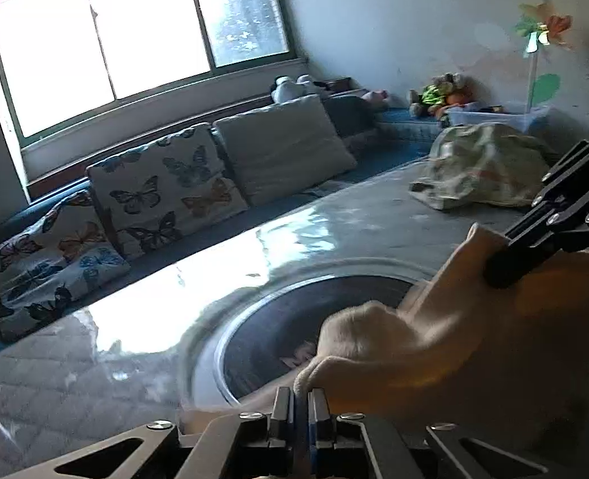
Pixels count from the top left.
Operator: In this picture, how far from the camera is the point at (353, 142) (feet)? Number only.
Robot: 7.4
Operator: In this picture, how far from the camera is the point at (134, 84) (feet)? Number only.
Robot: 8.2
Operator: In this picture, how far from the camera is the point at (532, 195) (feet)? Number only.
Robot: 1.8
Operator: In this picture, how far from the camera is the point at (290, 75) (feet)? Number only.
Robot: 9.6
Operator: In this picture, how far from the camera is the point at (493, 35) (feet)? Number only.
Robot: 5.5
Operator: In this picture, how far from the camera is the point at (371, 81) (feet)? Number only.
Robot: 8.2
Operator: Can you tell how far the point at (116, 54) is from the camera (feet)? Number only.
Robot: 7.9
